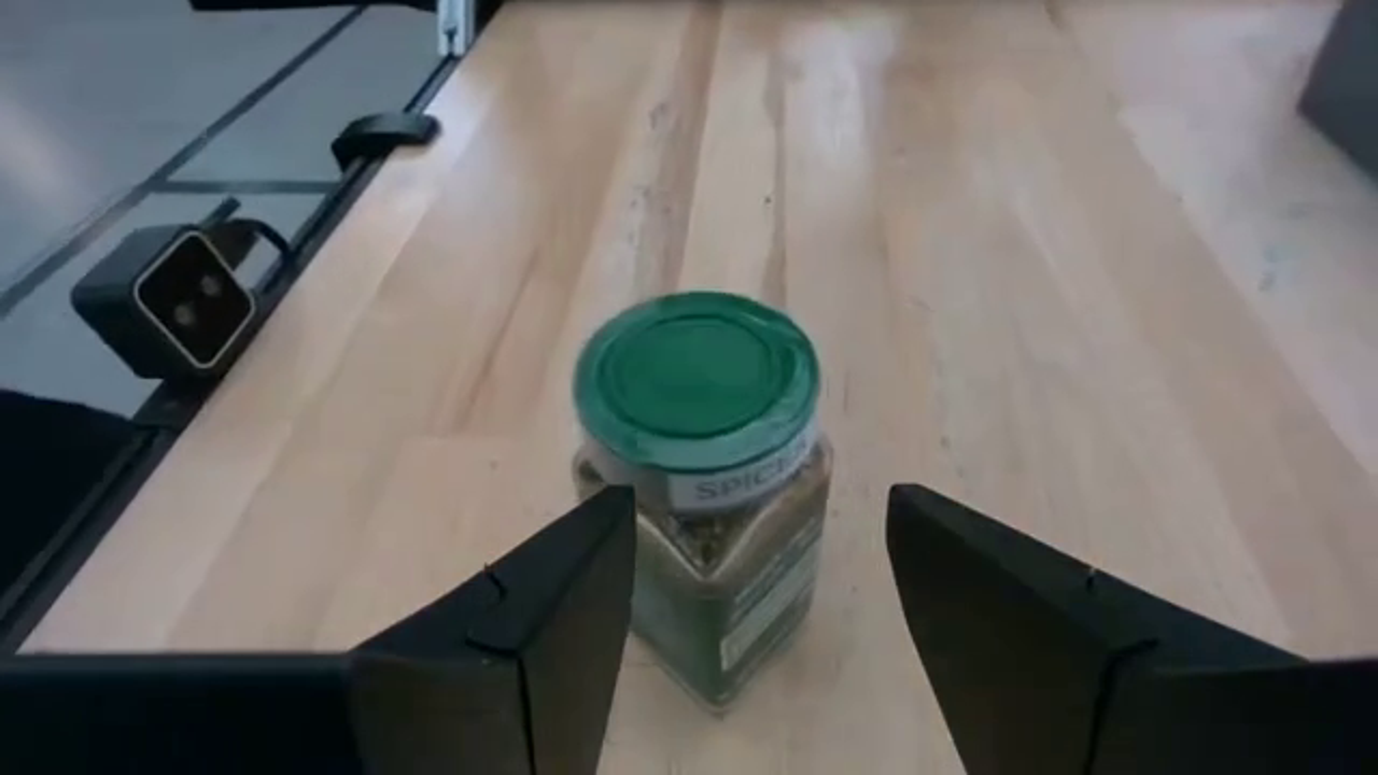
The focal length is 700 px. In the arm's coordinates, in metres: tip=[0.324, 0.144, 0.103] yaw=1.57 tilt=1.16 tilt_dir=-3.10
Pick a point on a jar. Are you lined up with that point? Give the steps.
Jar: pixel (702, 491)
Going straight down, the gripper lands at: (773, 743)
Gap right in the picture ≈ -0.009 m
Gap up in the picture ≈ 0.007 m
Picture right, in the arm's axes = (cos(yaw), sin(yaw)) = (cos(1.57), sin(1.57)) = (0.001, 1.000)
Picture up, in the arm's axes = (-sin(yaw), cos(yaw)) = (-1.000, 0.001)
Move = gap right × picture right + gap up × picture up = -0.009 × (0.001, 1.000) + 0.007 × (-1.000, 0.001) = (-0.007, -0.009) m
New position = tip + move = (0.324, 0.144) + (-0.007, -0.009) = (0.317, 0.135) m
Length of the move = √((-0.007)² + (-0.009)²) = 0.011 m
Lined up (within 0.02 m)? 0.011 < 0.02, so yes
